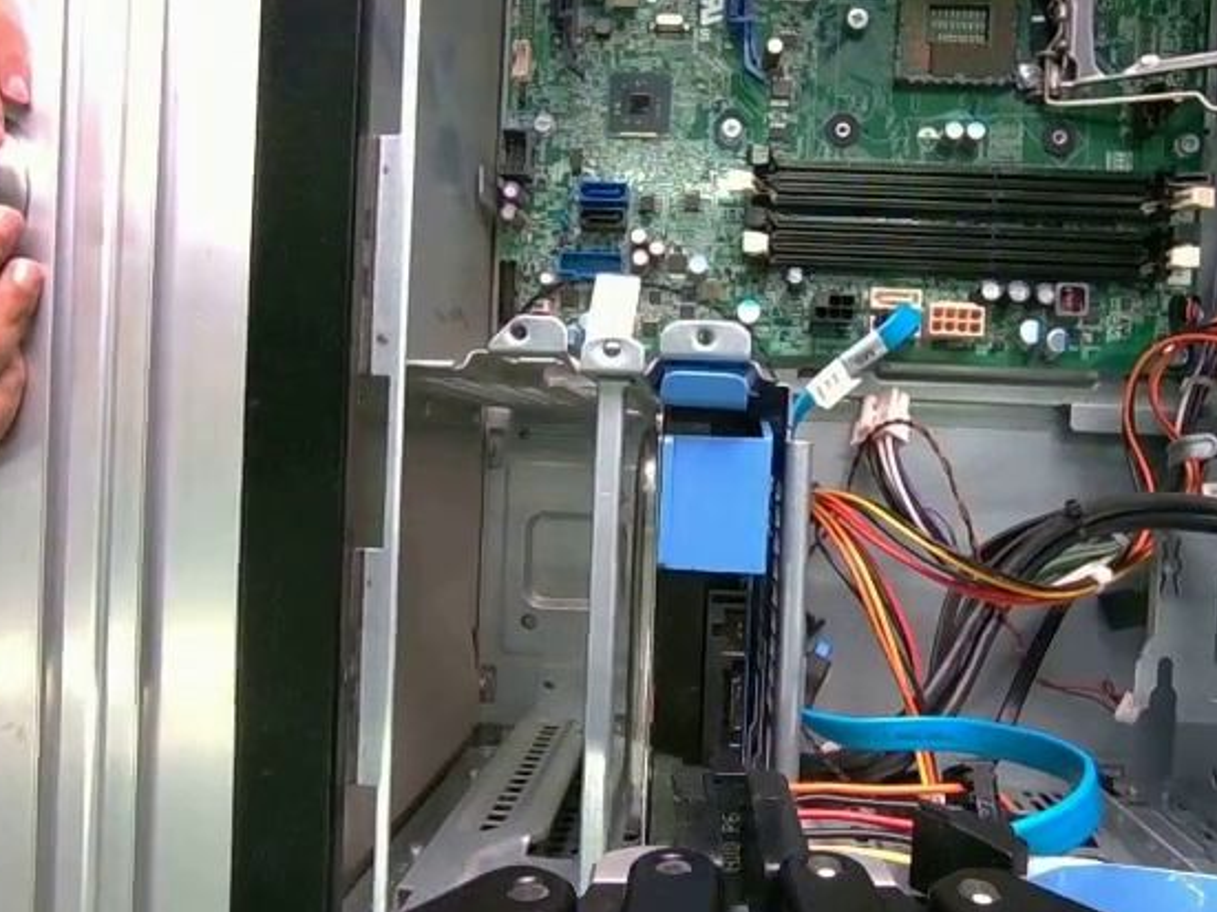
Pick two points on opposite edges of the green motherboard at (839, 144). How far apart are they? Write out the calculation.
Actual size ~ 24.3 cm
Edges: (505, 135), (1205, 154)
Size in pixels = sqrt((1205 - 505)**2 + (154 - 135)**2) = 700 px
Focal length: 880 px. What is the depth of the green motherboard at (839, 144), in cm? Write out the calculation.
Depth = focal length * actual size / size in pixels = 880 * 24.3 / 700 = 30.5 cm
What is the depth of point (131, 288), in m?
0.335
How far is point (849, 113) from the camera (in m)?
0.304
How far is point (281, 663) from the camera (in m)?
0.156
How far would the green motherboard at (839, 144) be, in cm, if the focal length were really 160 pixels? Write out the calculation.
Depth = focal length * actual size / size in pixels = 160 * 24.3 / 700 = 5.6 cm
